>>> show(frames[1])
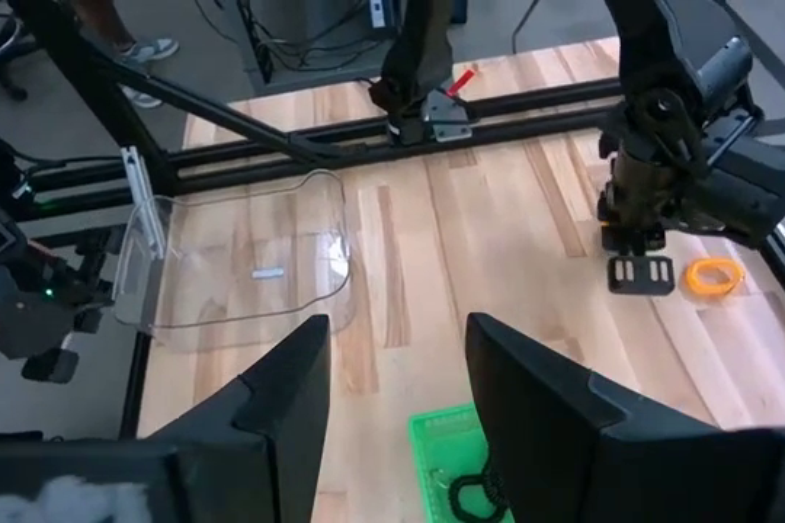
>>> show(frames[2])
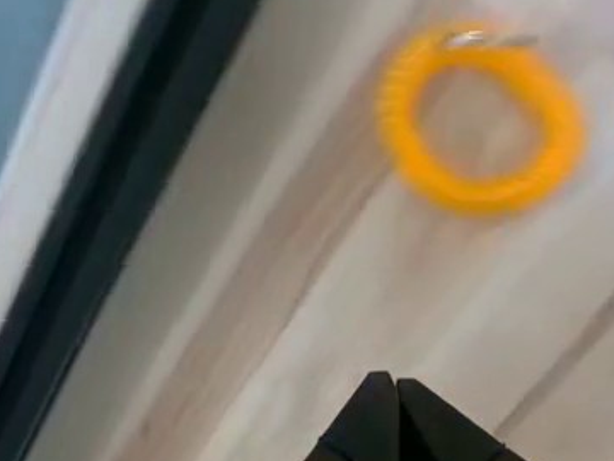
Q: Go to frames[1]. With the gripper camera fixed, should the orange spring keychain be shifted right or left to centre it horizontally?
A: Left.
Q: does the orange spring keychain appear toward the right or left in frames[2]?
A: Right.
